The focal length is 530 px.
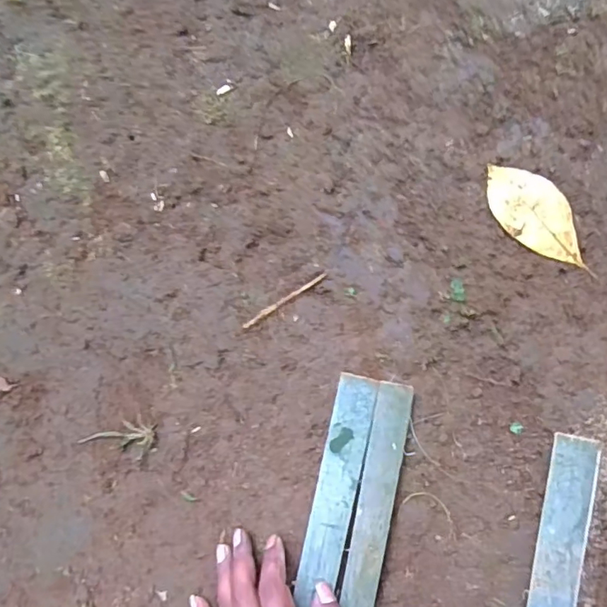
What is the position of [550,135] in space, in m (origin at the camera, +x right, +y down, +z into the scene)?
(0.206, -0.140, 0.442)

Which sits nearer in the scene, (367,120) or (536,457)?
(536,457)

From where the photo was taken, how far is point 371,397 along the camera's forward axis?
0.430 meters

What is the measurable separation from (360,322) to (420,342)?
0.053 m

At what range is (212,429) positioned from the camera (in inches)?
18.33

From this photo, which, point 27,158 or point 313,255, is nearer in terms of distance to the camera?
point 313,255

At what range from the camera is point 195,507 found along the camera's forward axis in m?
0.462

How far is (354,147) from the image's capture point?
1.534 ft

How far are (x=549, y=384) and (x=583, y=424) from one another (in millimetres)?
40

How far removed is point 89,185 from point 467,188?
0.346m

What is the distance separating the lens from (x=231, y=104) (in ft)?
1.617

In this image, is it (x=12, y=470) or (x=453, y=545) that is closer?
(x=453, y=545)

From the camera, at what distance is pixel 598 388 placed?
0.412 metres

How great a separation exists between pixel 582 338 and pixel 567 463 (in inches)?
3.99

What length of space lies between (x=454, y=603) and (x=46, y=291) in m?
0.455

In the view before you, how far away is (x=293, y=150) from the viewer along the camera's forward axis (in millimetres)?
477

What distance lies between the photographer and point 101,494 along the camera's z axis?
1.568 feet

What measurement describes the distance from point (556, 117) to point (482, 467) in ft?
0.974

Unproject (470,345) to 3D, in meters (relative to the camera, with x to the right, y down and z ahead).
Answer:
(0.139, 0.035, 0.437)

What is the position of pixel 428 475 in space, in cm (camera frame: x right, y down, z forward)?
(10.3, 14.2, 42.9)

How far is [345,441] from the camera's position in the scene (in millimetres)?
427
